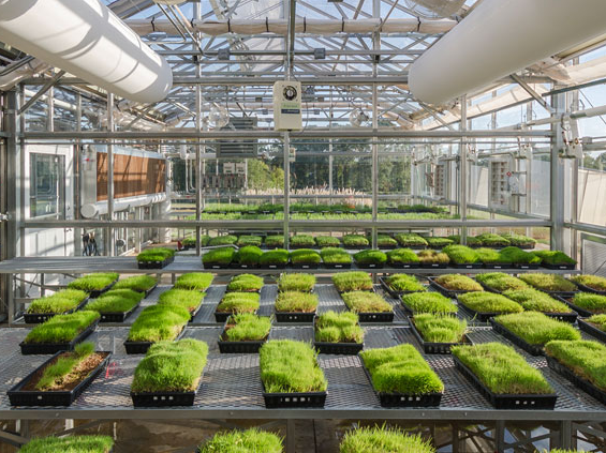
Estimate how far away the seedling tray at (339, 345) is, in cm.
309.0
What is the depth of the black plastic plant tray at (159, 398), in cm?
245.1
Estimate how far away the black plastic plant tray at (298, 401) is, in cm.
242.6
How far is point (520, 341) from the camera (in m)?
3.164
